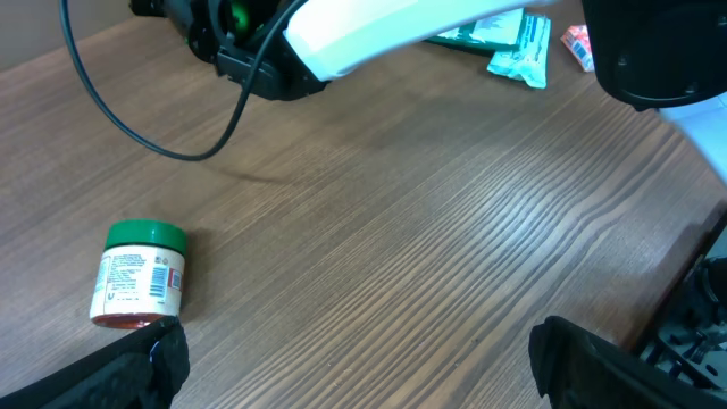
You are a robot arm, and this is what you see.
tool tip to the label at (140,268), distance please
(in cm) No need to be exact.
28
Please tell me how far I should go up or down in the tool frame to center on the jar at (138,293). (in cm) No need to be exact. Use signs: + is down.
12
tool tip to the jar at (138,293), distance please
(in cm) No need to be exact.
27
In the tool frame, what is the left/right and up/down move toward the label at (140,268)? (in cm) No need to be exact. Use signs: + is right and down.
(-18, 11)
